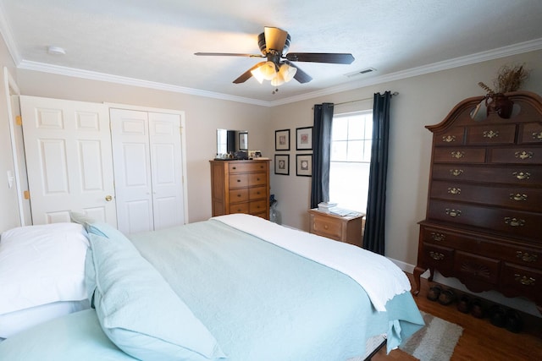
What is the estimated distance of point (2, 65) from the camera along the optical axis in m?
1.86

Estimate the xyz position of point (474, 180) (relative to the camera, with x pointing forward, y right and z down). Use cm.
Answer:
(219, 185, 0)

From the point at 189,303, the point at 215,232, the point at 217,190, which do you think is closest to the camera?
the point at 189,303

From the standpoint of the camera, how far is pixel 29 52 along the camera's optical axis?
2.34 m

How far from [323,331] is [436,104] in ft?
9.13

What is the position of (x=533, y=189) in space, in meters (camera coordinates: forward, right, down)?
(1.91, 2.09, 0.07)

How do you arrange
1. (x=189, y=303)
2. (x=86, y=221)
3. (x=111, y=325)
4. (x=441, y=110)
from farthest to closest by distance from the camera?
(x=441, y=110), (x=86, y=221), (x=189, y=303), (x=111, y=325)

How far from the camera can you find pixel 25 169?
2.54 metres

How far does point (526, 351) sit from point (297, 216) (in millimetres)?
2972

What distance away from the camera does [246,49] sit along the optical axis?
229 cm

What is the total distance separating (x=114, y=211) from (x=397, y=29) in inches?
143

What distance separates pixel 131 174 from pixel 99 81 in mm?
1199

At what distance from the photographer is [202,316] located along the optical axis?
3.41 feet

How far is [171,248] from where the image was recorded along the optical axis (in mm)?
1808

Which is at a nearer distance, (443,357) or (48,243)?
(48,243)

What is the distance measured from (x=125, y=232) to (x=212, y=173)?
4.80 feet

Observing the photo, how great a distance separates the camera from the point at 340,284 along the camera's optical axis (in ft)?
4.25

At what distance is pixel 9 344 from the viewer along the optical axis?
2.52 feet

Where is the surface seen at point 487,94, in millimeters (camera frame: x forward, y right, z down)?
(2186, 1967, -785)

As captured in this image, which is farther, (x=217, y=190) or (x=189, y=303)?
(x=217, y=190)

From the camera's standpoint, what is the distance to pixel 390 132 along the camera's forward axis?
306 cm

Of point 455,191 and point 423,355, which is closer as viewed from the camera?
point 423,355

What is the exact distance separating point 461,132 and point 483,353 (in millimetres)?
1812
